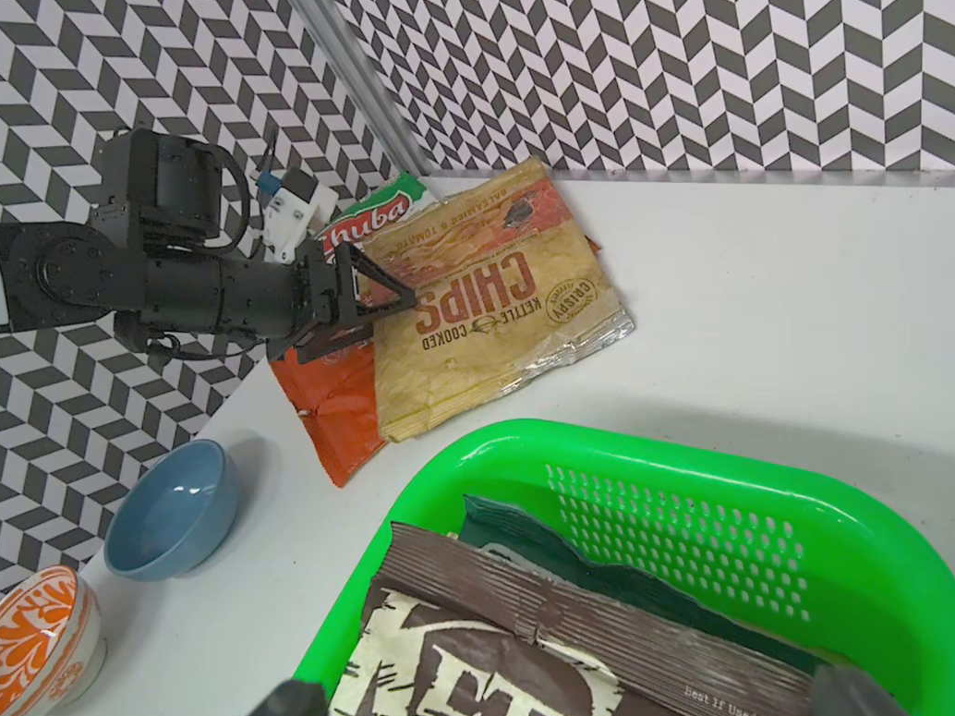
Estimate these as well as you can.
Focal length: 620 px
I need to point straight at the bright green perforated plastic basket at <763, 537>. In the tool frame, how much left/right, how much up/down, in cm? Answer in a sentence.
The in-plane displacement from the gripper axis to the bright green perforated plastic basket at <763, 537> amounts to 10cm to the right and 11cm down.

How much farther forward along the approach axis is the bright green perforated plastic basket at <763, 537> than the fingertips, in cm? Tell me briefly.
Something like 15cm.

